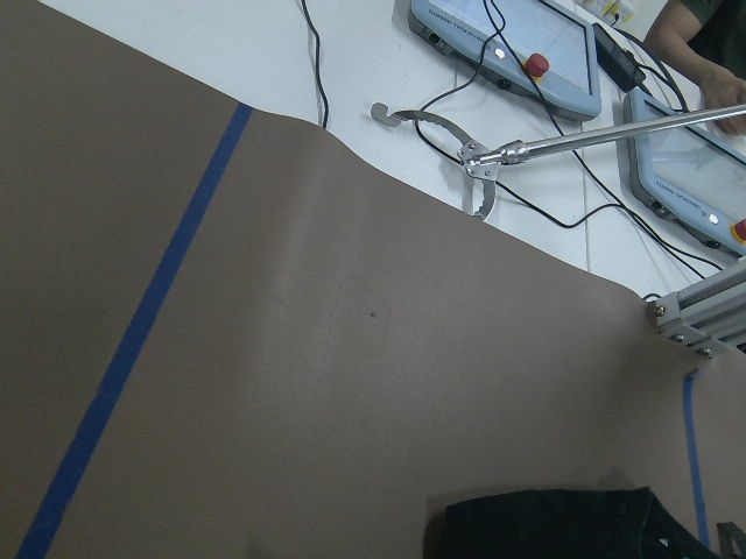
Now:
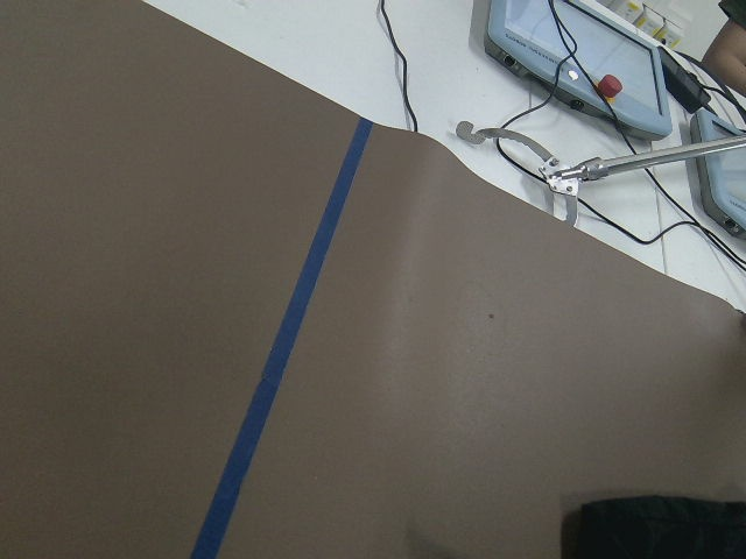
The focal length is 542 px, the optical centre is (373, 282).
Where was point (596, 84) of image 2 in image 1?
[523, 63]
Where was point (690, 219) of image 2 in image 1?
[616, 201]
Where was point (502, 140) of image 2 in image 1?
[421, 122]
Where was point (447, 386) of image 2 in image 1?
[314, 391]
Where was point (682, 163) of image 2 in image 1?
[612, 144]
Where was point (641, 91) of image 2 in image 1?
[572, 70]
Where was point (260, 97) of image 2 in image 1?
[121, 83]
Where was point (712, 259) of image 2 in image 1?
[636, 241]
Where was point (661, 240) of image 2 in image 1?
[585, 223]
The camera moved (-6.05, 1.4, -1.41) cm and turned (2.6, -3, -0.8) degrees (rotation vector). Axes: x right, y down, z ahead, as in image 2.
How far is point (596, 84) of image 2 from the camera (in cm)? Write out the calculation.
Match in image 1: (523, 63)
Lens distortion: small
Corrected for the turn = (523, 63) rotated by (-2.6, 3, 0.8) degrees = (554, 90)
Disparity in x = 554 - 596 = -42 px
Pixels from centre = 554 - 373 = 181 px
Depth = (focal length * move right - pixels from centre * move ahead) / disparity = (542 * (-6.05) - 181 * (-1.41)) / (-42) = (-3279.1 - (-255.21)) / (-42) = -3023.89 / (-42) = 72.0 cm
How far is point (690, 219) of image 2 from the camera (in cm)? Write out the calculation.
Match in image 1: (616, 201)
Lens distortion: small
Corrected for the turn = (616, 201) rotated by (-2.6, 3, 0.8) degrees = (650, 228)
Disparity in x = 650 - 690 = -40 px
Pixels from centre = 650 - 373 = 277 px
Depth = (focal length * move right - pixels from centre * move ahead) / disparity = (542 * (-6.05) - 277 * (-1.41)) / (-40) = (-3279.1 - (-390.57)) / (-40) = -2888.53 / (-40) = 72.2 cm
